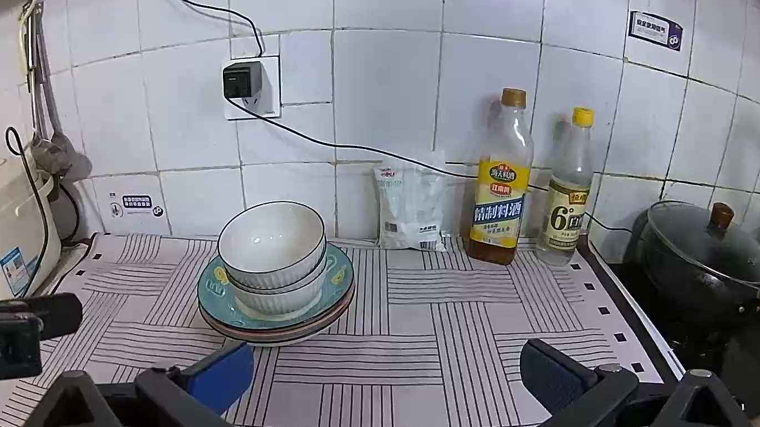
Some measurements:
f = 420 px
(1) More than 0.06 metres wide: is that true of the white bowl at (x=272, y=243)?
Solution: Yes.
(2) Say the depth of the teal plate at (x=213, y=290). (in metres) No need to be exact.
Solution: About 0.50 metres.
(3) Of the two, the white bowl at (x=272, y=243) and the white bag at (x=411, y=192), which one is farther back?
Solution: The white bag.
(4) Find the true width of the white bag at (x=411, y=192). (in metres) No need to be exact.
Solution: About 0.09 metres.
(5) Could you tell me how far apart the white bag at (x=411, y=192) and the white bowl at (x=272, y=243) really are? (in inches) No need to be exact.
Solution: About 9 inches.
